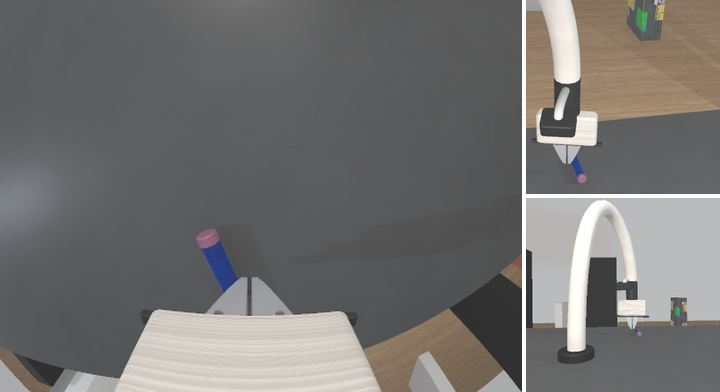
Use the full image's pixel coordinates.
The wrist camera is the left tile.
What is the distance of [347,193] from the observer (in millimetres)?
180

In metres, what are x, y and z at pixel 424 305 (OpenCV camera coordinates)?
(0.200, 0.131, 0.218)

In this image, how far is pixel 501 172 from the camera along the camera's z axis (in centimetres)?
18.1

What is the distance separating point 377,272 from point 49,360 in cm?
57.3

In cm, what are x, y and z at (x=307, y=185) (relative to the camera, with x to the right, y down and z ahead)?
(3.5, -0.8, 17.7)

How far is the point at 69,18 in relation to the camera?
0.13 meters

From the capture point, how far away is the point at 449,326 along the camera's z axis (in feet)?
3.67

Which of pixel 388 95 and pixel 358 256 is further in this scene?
pixel 358 256

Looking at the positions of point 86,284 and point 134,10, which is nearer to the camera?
point 134,10

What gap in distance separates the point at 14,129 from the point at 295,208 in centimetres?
30.8

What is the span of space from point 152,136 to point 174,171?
0.03 meters

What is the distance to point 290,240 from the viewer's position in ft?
0.61

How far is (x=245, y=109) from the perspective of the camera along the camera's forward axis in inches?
6.38

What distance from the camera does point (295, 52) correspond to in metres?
0.15

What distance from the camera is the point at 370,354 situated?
3.617 ft

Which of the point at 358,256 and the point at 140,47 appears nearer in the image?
the point at 140,47

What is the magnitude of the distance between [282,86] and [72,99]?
0.18 m
